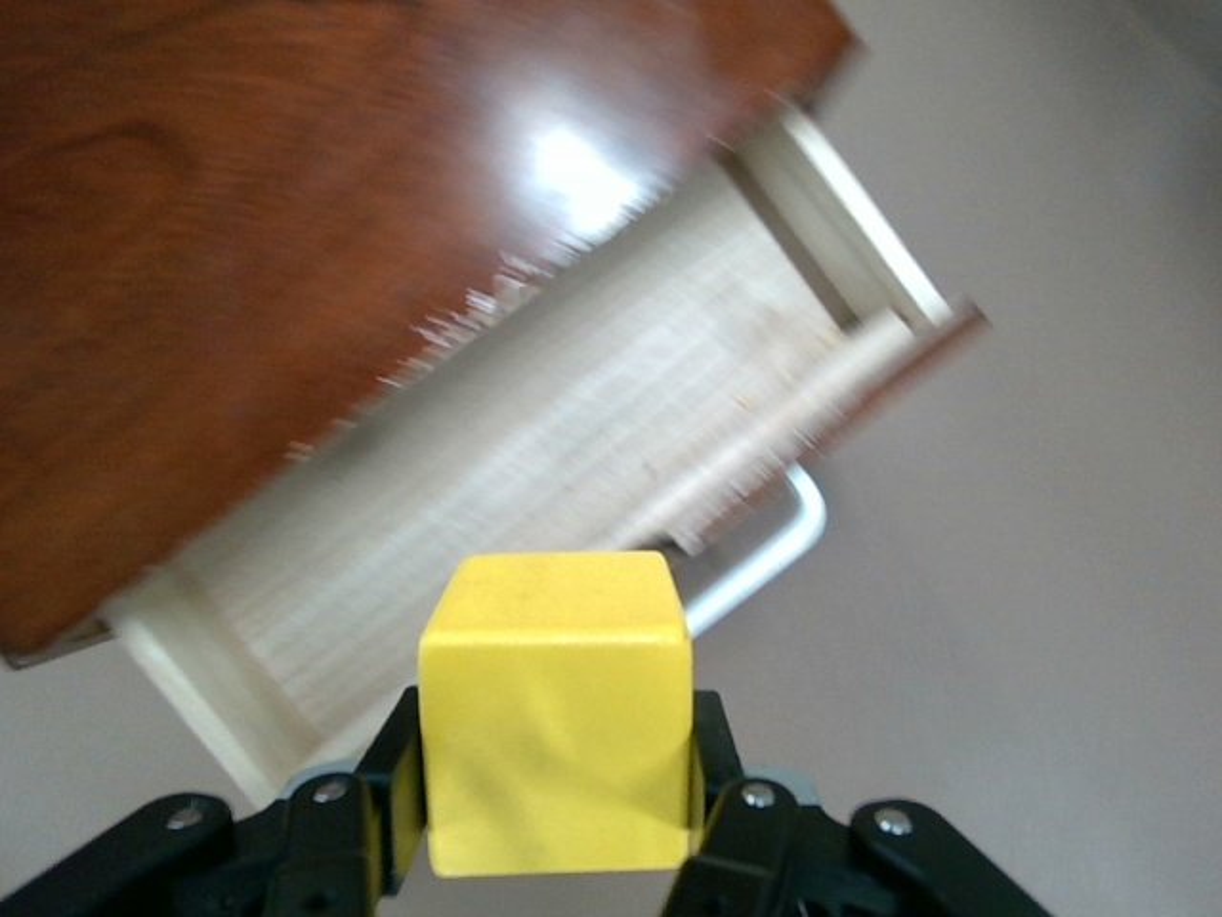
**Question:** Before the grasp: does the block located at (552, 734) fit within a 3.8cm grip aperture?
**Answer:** no

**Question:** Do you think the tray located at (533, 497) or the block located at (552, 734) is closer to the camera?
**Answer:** block

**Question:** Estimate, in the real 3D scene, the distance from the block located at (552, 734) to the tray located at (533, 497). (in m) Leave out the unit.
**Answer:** 0.190

